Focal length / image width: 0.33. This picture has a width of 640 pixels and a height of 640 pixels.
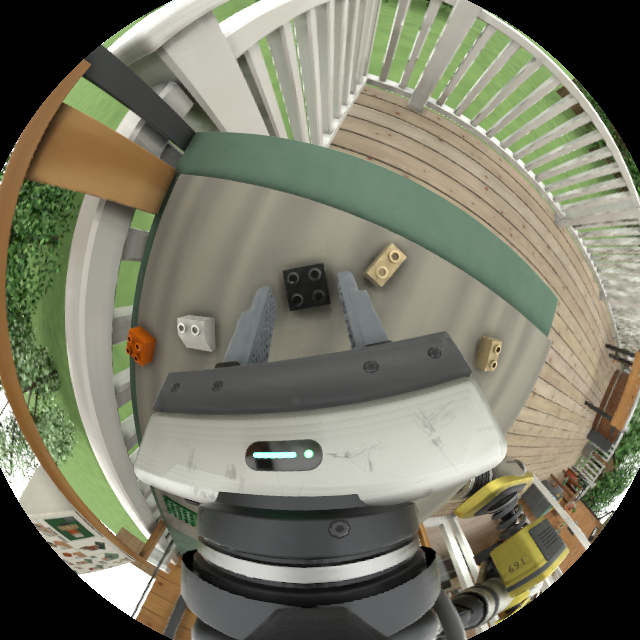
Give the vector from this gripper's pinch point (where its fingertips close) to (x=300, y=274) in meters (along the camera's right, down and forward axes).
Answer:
(-0.004, -0.013, 0.004)

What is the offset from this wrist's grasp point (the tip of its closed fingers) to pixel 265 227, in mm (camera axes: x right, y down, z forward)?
(-37, -59, 17)

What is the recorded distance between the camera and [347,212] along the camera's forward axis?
17.4 cm

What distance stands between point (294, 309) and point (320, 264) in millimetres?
39

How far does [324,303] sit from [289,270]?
3.6cm

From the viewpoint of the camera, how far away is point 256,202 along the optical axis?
16.4 cm

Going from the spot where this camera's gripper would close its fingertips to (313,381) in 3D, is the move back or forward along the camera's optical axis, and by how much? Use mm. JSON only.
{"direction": "back", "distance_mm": 91}

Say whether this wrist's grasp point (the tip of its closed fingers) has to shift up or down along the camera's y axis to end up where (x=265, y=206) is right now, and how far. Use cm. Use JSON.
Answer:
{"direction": "up", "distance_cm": 7.9}

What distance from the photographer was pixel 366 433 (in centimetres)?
4.3

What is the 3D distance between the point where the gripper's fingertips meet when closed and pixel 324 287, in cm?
1.5

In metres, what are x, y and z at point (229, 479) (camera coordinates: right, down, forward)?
(-0.022, 0.038, 0.037)

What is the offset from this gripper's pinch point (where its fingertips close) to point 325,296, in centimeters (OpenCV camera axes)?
(1.4, 0.3, 0.6)

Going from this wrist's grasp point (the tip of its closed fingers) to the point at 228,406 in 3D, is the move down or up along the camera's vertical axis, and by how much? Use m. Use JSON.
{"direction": "down", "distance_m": 0.047}

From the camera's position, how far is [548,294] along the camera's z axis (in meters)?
0.174

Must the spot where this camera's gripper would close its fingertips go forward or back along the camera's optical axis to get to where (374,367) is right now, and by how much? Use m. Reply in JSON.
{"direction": "back", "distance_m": 0.092}

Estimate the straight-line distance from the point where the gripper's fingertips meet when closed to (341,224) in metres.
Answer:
0.067

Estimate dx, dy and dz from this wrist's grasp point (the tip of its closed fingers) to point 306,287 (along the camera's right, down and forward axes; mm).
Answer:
(0, -3, 5)

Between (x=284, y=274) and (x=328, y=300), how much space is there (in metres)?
0.038

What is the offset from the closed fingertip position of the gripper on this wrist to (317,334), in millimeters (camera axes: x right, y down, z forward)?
(8, 33, 31)

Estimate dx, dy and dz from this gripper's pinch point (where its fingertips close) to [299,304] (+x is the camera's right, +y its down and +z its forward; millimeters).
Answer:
(-5, 9, 4)
